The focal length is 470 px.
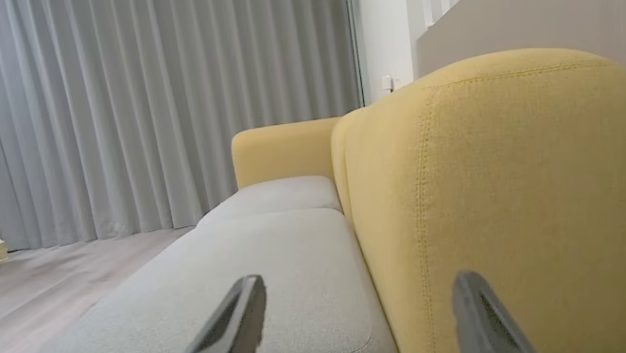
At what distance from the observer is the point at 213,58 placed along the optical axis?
3795mm

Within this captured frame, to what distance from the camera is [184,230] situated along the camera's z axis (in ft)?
12.268

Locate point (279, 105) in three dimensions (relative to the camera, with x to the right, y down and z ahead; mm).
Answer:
(-254, -542, 3827)

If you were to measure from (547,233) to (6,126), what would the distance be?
13.831 ft

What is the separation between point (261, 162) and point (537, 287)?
2.539 meters

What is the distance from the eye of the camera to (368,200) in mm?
870

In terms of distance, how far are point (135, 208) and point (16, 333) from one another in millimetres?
2049

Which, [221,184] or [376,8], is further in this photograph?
[221,184]

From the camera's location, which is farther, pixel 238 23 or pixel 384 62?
pixel 238 23

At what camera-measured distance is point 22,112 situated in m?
3.795

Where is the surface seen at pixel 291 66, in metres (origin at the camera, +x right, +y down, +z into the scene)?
(-0.154, -0.830, 3.804)

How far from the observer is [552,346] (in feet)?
1.650

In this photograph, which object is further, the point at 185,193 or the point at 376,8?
the point at 185,193

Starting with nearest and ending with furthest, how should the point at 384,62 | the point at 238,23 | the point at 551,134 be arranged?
the point at 551,134 → the point at 384,62 → the point at 238,23

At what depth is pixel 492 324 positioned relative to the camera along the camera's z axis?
8.5 centimetres

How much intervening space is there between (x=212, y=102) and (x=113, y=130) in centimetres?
78.3

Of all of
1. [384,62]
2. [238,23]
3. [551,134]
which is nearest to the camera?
[551,134]

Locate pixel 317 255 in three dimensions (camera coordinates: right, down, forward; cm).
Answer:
(0.9, 16.7, 98.5)

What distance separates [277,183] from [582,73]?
7.139 feet

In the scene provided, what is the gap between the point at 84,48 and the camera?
3.770 metres

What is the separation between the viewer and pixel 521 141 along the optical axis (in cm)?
48.7

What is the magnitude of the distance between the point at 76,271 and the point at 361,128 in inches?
94.41

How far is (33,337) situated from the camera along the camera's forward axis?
1.784 metres
